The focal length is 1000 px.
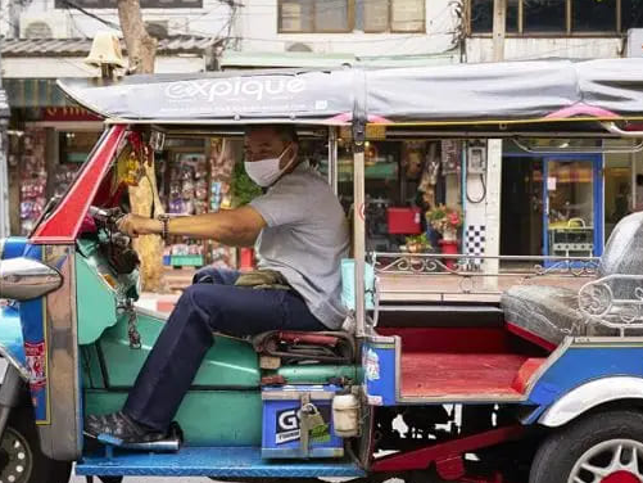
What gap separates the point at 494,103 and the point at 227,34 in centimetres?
1459

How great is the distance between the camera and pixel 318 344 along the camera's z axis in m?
4.69

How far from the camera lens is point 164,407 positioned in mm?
4450

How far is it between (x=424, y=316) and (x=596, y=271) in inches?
50.1

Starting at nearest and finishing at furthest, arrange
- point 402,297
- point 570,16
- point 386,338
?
1. point 386,338
2. point 402,297
3. point 570,16

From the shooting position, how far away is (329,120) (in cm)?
422

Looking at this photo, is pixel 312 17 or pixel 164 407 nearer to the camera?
pixel 164 407

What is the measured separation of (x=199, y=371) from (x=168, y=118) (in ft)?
3.81

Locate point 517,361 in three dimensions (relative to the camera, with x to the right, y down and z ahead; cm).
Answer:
(107, 65, 547)

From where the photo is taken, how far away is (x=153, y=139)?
481 centimetres

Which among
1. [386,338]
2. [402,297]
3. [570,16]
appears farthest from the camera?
[570,16]

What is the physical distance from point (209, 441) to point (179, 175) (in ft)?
46.3

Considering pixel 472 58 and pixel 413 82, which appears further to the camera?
pixel 472 58

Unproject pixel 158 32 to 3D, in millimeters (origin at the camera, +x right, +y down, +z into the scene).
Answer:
(-2886, -3693, 17694)

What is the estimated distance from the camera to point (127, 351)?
4634mm

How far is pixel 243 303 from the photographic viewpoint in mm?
4532

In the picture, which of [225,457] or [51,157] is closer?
[225,457]

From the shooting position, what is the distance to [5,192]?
17.1 m

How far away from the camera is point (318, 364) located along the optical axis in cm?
465

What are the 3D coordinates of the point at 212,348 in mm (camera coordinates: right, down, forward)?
(-502, 493, 4633)

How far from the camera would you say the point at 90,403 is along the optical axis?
4.60m

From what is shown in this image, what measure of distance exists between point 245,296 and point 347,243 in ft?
2.02

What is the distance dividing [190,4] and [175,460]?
1499cm
